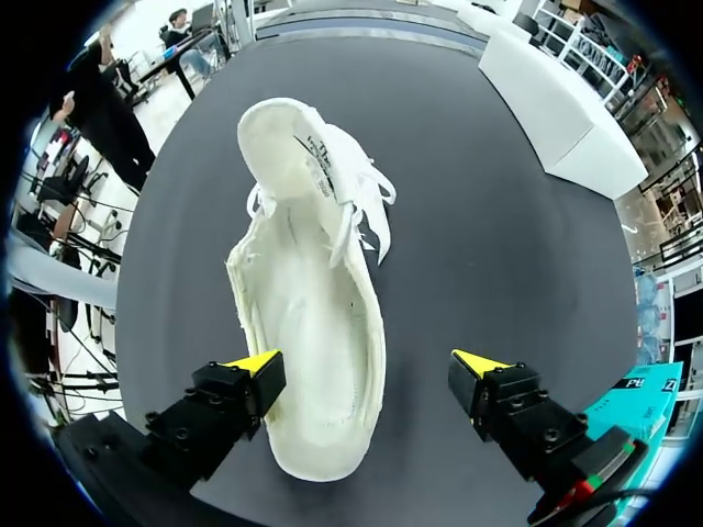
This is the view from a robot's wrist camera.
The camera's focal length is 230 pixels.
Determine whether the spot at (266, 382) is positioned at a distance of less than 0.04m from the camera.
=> No
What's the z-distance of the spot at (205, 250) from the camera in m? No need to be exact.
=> 0.21
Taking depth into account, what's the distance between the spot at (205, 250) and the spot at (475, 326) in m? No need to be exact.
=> 0.30
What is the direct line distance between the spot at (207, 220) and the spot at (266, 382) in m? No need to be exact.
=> 0.22
